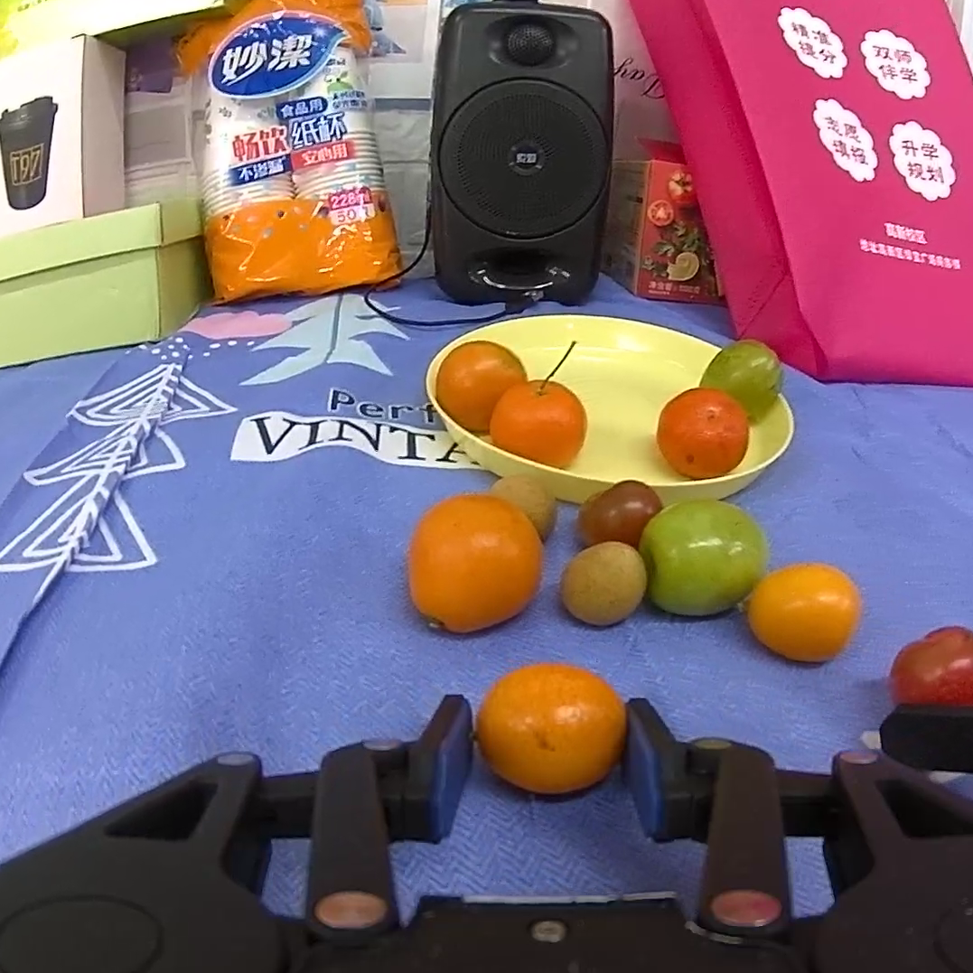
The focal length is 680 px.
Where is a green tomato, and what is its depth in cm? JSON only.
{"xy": [704, 556], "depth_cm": 20.6}
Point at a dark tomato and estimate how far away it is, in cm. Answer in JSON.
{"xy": [618, 512], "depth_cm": 23.3}
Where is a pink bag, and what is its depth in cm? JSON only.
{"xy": [837, 163], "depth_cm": 39.7}
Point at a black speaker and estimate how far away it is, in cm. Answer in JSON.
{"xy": [521, 149], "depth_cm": 40.5}
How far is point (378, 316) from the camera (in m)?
0.430
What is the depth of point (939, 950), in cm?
4.8
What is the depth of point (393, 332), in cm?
40.7
